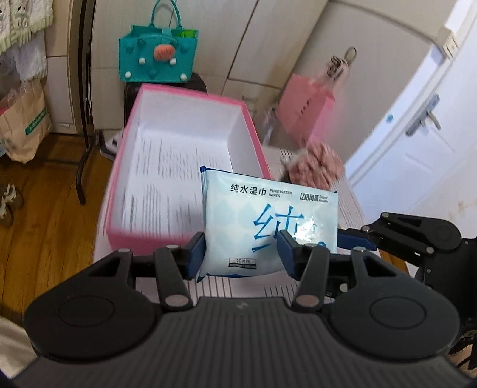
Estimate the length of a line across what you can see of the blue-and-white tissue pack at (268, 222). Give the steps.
True size ≈ 7.0 cm
Opposite edges: (267, 273), (269, 180)
Size in the image = √((269 − 267)² + (273 − 180)²) = 93 px
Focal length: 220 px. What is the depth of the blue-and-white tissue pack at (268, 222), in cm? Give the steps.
Distance from the camera = focal length × true size ÷ size in the image = 220 × 7.0 ÷ 93 = 16.6 cm
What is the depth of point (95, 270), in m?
0.069
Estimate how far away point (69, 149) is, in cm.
102.8
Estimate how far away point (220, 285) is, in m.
0.297
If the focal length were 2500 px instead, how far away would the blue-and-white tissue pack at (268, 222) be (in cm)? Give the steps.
Distance from the camera = focal length × true size ÷ size in the image = 2500 × 7.0 ÷ 93 = 188.2 cm
